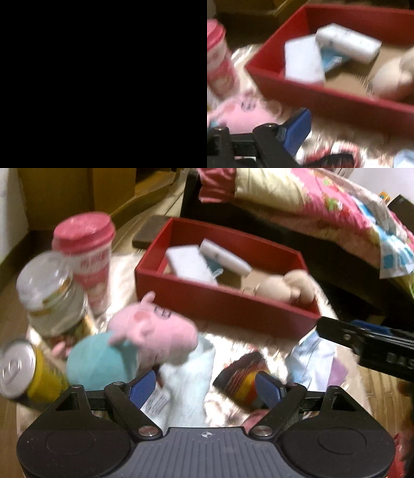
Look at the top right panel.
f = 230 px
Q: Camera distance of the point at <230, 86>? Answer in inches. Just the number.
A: 15.3
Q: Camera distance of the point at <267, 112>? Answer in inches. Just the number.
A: 11.9
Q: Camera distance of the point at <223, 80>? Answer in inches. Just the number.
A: 14.6
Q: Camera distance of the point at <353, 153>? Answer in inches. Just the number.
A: 10.7
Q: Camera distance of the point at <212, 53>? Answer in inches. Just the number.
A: 13.0
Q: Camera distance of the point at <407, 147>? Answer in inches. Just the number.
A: 10.1
